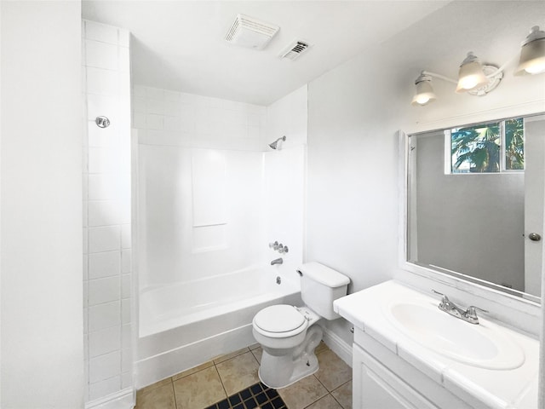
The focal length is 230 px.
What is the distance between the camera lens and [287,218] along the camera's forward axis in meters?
2.43

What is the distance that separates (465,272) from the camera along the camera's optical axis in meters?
1.12

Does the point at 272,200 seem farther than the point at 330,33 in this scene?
Yes

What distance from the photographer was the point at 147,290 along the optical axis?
2.20m

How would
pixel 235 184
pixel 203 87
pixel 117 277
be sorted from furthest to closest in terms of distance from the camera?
pixel 235 184 → pixel 203 87 → pixel 117 277

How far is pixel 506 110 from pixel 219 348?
2.31 metres

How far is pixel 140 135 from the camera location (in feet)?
7.02

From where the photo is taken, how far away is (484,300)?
1045 mm

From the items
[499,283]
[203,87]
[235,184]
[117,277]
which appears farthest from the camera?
[235,184]

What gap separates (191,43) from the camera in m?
1.48

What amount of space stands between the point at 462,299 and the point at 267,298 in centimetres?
140

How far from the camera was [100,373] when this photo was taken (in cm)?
134

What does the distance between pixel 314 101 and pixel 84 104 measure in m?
1.66

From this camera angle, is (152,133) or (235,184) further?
(235,184)

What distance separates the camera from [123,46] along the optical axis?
1.34 m

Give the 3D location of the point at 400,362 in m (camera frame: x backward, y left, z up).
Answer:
(-0.92, -0.53, -0.65)

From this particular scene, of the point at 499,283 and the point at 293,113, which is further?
the point at 293,113

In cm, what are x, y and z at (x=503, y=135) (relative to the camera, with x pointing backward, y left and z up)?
(-100, -103, 31)

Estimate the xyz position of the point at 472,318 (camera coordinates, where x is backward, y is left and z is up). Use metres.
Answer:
(-1.01, -0.89, -0.51)

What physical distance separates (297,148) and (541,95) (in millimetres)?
1578

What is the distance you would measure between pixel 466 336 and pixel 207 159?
95.7 inches

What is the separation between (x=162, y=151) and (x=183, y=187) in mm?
413

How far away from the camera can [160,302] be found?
223cm
